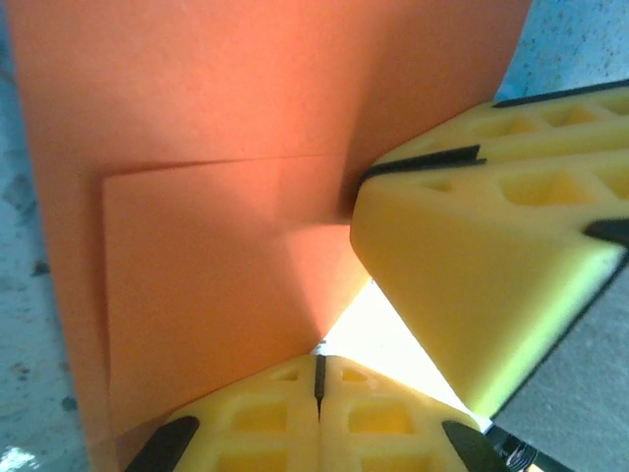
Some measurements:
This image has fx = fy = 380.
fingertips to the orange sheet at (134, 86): 7.5cm
